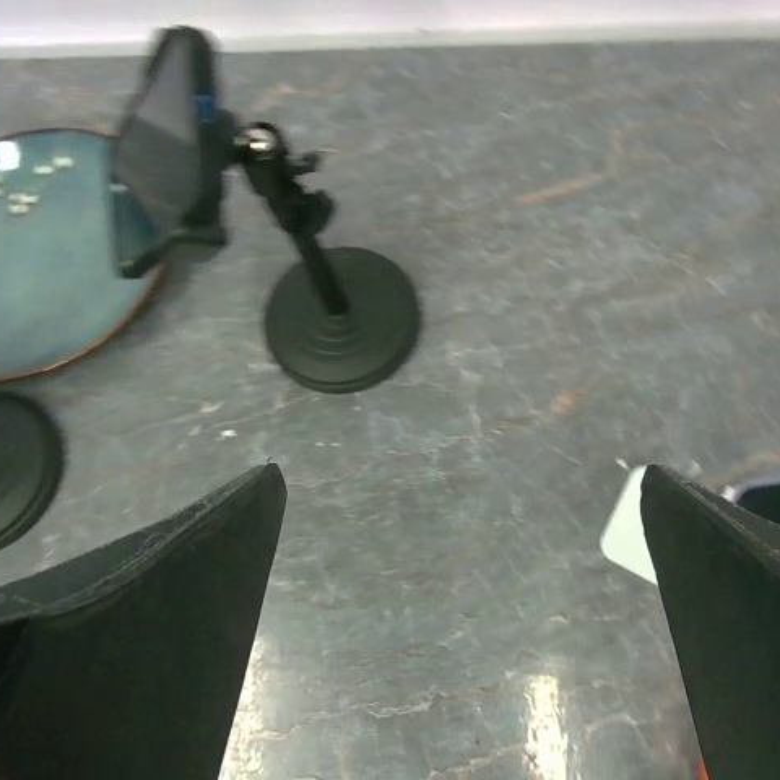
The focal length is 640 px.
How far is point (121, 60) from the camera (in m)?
0.55
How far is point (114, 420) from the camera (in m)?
0.44
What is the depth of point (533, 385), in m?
0.44
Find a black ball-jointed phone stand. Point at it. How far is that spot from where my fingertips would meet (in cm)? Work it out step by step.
Where the fingertips would meet: at (460, 480), depth ≈ 14.9 cm
Black ball-jointed phone stand: at (7, 446), depth ≈ 41.3 cm
Forward = object depth - fingertip depth = 41.3 - 14.9 = 26.4 cm
Right of the fingertips ≈ -30.1 cm
Down from the fingertips ≈ 1.5 cm
Total distance = √(forward² + right² + down²) = √(26.4² + (-30.1)² + 1.5²) = 40.1 cm
